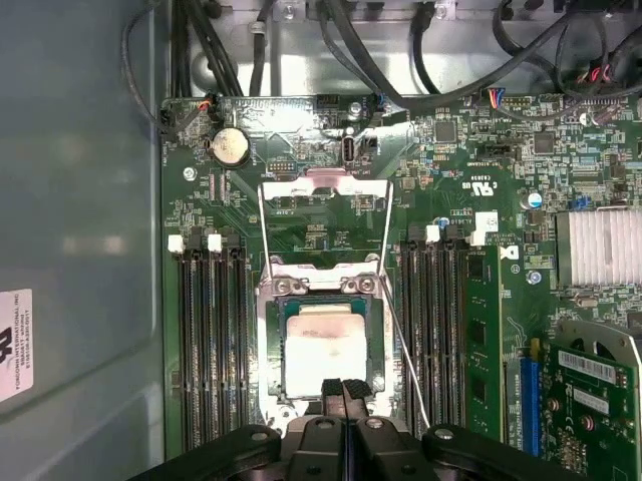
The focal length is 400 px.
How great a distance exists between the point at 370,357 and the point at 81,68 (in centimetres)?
18.9

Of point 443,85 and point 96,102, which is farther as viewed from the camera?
point 443,85

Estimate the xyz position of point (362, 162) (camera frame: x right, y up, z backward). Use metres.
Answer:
(0.025, 0.047, -0.227)

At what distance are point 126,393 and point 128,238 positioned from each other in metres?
0.072

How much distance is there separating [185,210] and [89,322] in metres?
0.087

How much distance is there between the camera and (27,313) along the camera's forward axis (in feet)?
0.389

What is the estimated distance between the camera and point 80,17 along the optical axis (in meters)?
0.148

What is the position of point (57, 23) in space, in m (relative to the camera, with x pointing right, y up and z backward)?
(-0.088, 0.075, -0.133)

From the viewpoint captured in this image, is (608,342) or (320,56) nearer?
(608,342)

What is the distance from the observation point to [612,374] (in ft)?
0.545

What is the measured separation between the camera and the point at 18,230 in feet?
0.378

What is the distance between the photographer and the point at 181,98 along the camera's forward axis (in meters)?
0.226

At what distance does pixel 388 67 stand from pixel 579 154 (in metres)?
0.124

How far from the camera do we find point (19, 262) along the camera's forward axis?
0.116 meters

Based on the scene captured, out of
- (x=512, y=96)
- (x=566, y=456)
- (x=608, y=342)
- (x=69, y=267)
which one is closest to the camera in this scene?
(x=69, y=267)

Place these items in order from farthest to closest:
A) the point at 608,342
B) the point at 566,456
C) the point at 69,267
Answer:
1. the point at 566,456
2. the point at 608,342
3. the point at 69,267

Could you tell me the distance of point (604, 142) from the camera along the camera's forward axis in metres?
0.231

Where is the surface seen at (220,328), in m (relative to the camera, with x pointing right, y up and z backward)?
(-0.054, -0.046, -0.220)

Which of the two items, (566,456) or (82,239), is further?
(566,456)

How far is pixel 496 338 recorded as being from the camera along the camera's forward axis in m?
0.195

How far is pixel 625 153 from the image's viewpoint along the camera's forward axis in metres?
0.231

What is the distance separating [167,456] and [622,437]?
21.9cm

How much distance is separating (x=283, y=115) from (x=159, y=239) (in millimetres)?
98
